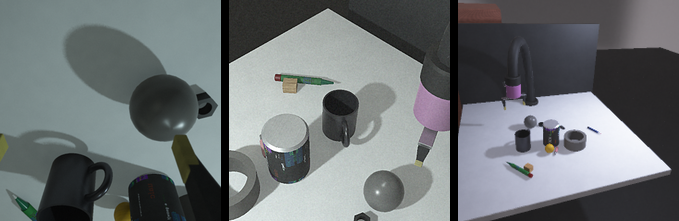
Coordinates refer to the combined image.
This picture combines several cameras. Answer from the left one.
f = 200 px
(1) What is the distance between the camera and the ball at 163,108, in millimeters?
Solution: 167 mm
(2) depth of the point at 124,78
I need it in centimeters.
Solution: 21.7 cm
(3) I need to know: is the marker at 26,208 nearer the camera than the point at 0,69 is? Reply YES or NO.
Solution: NO
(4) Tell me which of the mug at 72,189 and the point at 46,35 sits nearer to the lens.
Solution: the point at 46,35
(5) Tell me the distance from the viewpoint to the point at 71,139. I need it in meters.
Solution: 0.265 m
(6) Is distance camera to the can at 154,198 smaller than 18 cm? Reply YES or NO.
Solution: NO
